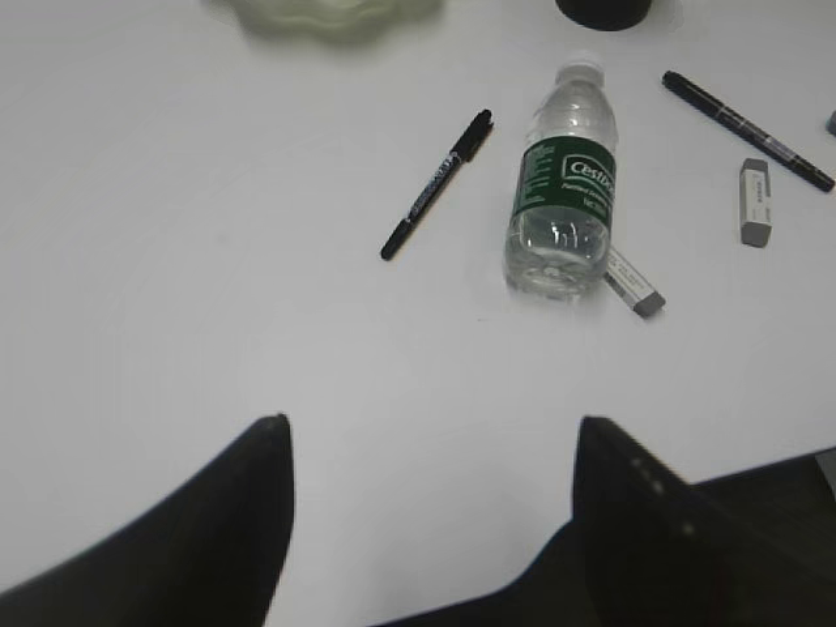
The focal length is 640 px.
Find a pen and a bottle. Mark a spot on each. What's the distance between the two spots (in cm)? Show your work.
Pen: pixel (465, 149), depth ≈ 44.2 cm
Bottle: pixel (562, 218), depth ≈ 35.9 cm
Offset across the image ≈ 7.4 cm
Depth offset = 44.2 - 35.9 = 8.3 cm
Total distance = √(offset across the image² + depth offset²) = √(7.4² + 8.3²) = 11.1 cm
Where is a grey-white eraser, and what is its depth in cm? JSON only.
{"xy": [755, 195], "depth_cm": 42.7}
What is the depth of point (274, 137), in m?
0.45
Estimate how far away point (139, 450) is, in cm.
34.2
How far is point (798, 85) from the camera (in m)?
0.49
